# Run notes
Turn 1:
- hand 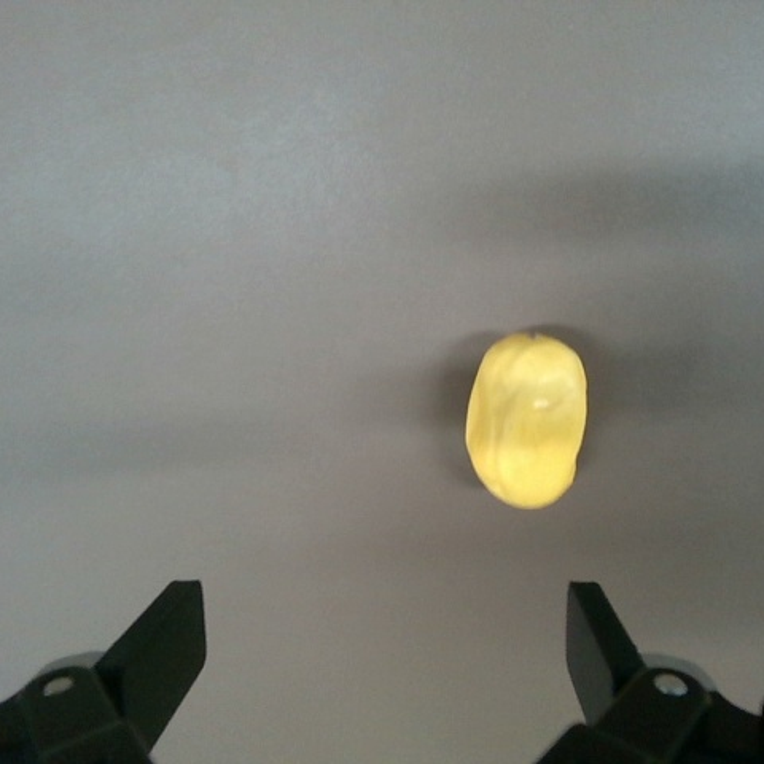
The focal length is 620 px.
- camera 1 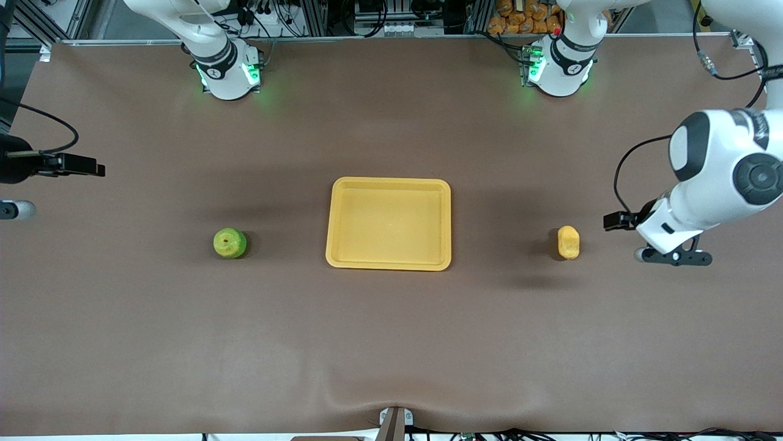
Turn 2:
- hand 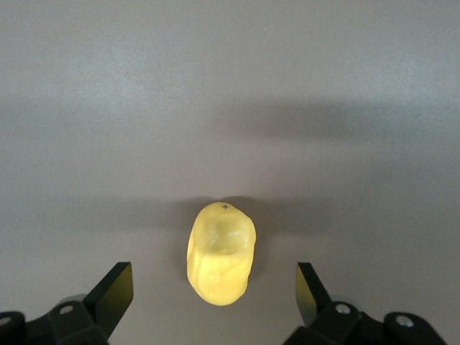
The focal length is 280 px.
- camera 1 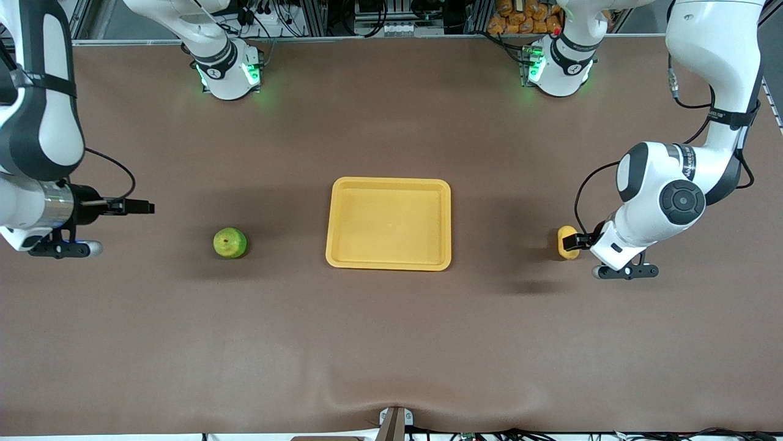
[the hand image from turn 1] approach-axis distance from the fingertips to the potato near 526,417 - 5 in
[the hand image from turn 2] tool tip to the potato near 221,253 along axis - 2 in
